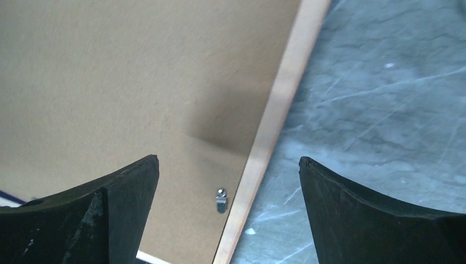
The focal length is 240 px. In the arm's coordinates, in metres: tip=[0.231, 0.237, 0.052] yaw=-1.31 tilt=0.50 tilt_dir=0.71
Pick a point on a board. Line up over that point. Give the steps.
Board: pixel (136, 79)
Where the gripper would land: (240, 137)
Error right in the image ≈ -0.078 m
Error up in the image ≈ 0.041 m
Image right, in the arm's axes = (cos(yaw), sin(yaw)) = (cos(-1.31), sin(-1.31)) = (0.258, -0.966)
Image up, in the arm's axes = (-sin(yaw), cos(yaw)) = (0.966, 0.258)
Move = error right * image right + error up * image up = -0.078 * (0.258, -0.966) + 0.041 * (0.966, 0.258) = (0.019, 0.086) m
New position = tip + move = (0.231, 0.237) + (0.019, 0.086) = (0.250, 0.323) m
Distance to move = sqrt(0.019^2 + 0.086^2) = 0.088 m
Already lined up (within 0.02 m)? 0.088 >= 0.02, so no
